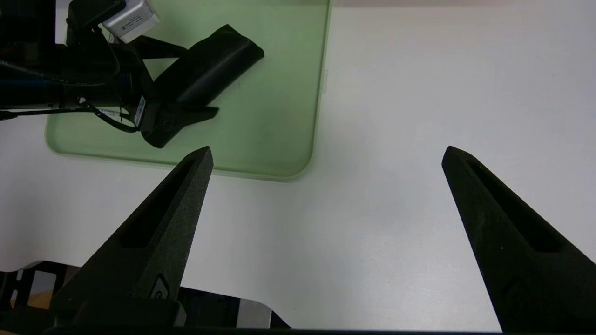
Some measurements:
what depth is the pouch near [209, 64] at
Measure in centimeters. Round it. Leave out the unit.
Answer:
36
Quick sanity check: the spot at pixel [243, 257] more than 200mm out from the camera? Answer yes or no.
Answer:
Yes
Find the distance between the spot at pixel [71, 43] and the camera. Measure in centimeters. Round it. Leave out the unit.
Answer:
28
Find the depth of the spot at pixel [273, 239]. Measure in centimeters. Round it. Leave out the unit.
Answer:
36
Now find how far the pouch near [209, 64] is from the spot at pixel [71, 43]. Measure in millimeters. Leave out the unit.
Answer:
132
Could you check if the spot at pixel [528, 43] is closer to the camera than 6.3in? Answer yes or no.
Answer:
No
